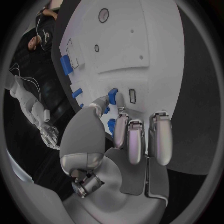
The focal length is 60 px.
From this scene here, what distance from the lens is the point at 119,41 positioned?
7.1 centimetres

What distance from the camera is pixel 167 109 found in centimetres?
8.5

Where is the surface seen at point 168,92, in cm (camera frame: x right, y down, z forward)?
(8.3, -2.4, 7.2)

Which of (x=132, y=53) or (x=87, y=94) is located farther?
(x=87, y=94)

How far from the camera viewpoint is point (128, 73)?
9.8cm

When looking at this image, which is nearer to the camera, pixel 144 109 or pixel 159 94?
pixel 159 94

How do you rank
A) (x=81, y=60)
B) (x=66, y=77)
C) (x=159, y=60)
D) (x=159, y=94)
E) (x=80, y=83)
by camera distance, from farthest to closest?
(x=66, y=77) > (x=80, y=83) > (x=81, y=60) > (x=159, y=94) > (x=159, y=60)

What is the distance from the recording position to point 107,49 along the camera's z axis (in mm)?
88

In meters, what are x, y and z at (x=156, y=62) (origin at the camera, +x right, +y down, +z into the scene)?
(0.059, -0.053, 0.064)

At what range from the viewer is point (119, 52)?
0.080m

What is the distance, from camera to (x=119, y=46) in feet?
0.246

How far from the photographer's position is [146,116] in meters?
0.119

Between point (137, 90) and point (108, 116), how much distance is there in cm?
12.8

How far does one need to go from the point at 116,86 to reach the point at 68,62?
194mm

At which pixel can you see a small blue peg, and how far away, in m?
[112,95], 0.111 m

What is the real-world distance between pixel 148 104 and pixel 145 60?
6.1 cm

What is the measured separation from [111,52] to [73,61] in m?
0.123

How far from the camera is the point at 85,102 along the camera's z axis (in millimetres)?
226
